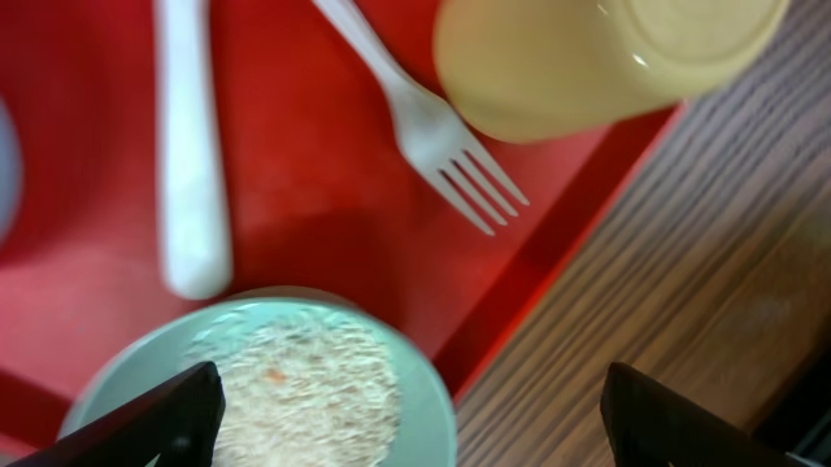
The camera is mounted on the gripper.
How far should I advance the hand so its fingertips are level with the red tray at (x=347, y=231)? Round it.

8 cm

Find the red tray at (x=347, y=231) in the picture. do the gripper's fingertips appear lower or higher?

lower

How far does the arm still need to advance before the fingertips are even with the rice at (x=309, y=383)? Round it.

5 cm

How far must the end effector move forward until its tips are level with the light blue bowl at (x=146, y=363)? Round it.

4 cm

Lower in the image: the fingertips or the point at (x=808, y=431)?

the point at (x=808, y=431)

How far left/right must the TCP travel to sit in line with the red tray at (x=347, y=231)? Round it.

left by 3 cm

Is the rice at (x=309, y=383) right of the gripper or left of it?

left

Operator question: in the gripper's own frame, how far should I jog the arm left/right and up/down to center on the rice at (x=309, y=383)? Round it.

left by 4 cm / down by 6 cm

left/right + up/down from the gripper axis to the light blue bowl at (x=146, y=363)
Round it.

left by 9 cm / down by 3 cm

